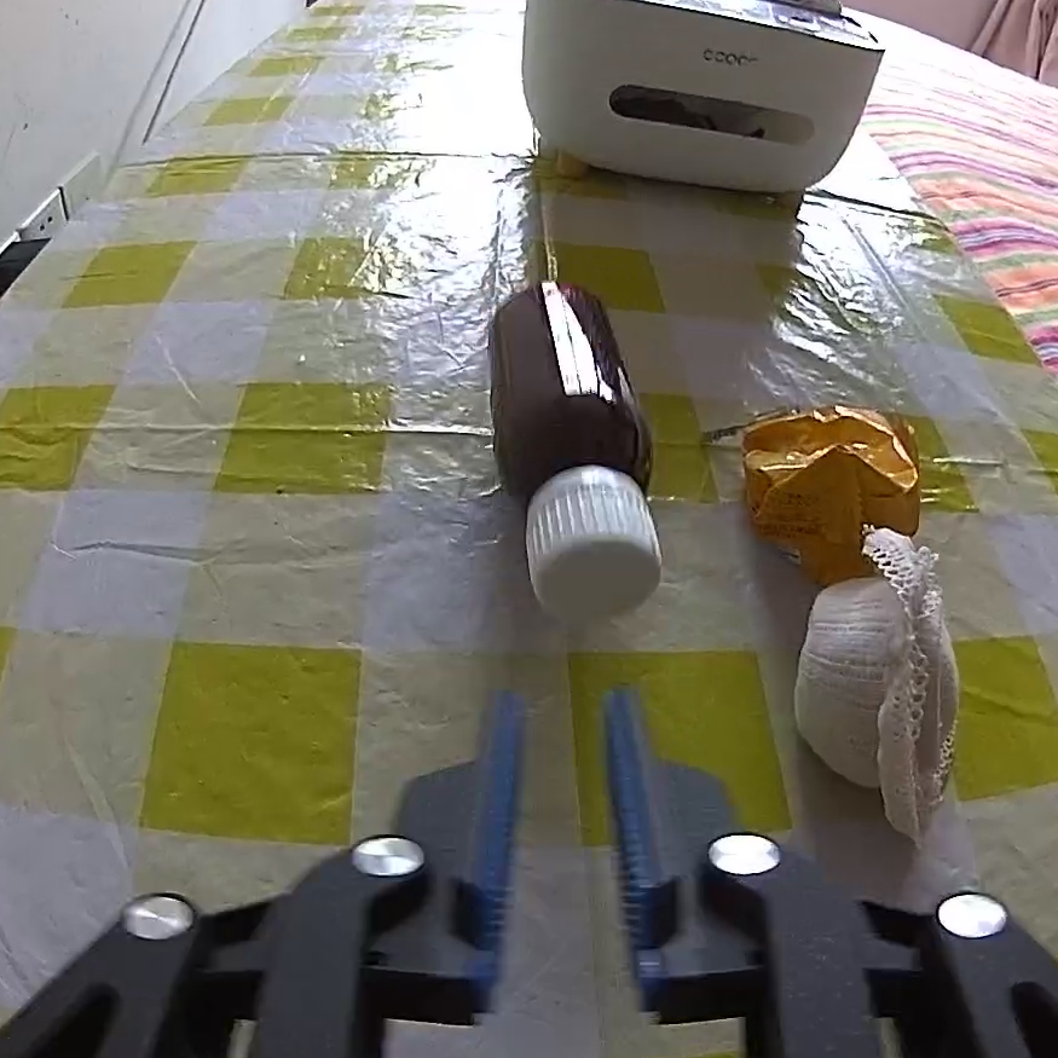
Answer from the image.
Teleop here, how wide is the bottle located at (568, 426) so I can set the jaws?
4.1 centimeters.
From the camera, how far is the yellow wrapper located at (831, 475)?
20.2 centimeters.
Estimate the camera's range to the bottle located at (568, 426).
18.9 centimeters.
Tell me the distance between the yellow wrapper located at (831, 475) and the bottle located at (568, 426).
7.7 centimeters.
